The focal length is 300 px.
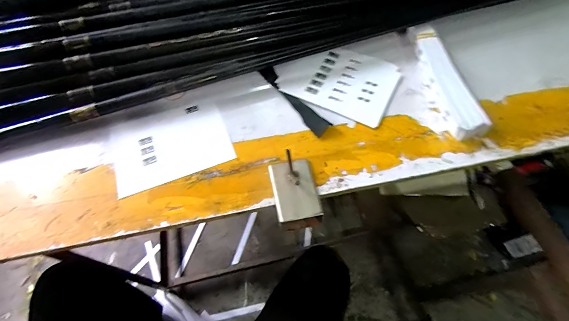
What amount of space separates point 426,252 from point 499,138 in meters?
0.700

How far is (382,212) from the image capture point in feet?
3.560

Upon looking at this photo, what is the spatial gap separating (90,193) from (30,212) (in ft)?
0.245

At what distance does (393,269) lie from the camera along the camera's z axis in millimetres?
1010

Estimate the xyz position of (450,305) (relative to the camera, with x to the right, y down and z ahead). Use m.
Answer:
(0.504, 0.441, 0.899)

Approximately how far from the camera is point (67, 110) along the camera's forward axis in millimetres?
430

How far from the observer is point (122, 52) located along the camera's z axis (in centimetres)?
45.8

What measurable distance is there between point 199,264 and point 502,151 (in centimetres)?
96.9

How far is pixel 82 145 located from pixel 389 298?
3.125ft

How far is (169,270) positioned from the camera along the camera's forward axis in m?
1.020

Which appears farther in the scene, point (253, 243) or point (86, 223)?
point (253, 243)

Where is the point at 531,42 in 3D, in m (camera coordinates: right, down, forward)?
(0.461, -0.219, 0.552)

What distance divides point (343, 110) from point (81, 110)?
39.1 cm

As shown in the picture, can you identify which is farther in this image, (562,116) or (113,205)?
(562,116)

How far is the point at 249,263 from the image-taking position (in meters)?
1.015

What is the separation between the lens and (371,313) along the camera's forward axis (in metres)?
0.945

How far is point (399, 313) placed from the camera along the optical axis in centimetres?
93.2

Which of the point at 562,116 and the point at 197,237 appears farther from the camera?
the point at 197,237

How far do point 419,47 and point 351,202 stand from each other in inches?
27.44

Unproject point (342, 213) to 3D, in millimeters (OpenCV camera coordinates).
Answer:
(213, 194, 1082)

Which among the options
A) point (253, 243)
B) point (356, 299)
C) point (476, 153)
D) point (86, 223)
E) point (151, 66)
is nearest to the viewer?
point (86, 223)

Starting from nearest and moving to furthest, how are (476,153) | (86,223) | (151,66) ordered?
(86,223)
(476,153)
(151,66)

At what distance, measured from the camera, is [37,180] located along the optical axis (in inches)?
16.56
